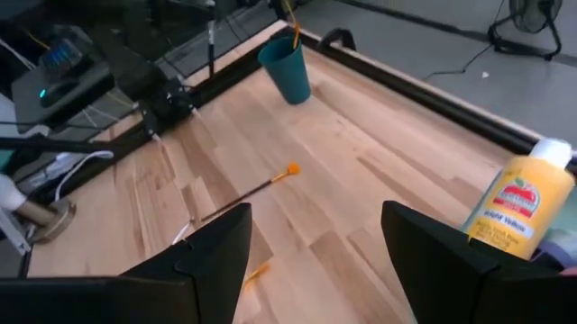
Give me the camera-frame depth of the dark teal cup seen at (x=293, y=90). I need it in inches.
Around 21.7 in

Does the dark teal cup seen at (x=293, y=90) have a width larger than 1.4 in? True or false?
True

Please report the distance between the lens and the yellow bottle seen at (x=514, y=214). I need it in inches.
Around 9.4 in

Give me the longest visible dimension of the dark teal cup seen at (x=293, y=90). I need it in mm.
Around 122 mm

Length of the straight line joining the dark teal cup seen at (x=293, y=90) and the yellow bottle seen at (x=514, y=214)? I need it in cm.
Around 40.4 cm

